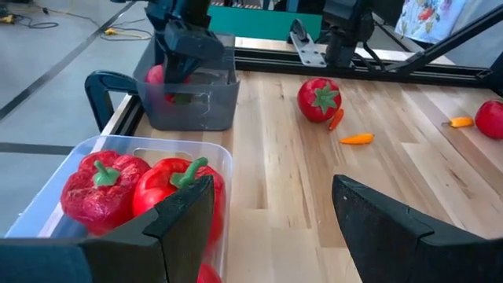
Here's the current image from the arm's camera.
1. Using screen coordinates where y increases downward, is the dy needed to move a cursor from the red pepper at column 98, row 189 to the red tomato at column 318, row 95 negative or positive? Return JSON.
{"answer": "negative"}
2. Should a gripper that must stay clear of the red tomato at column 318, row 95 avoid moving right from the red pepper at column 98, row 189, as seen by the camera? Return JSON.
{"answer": "yes"}
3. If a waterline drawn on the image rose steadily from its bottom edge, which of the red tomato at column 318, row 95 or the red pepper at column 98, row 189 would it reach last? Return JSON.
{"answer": "the red tomato"}
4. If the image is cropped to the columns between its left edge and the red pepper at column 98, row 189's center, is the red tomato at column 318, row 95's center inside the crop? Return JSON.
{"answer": "no"}
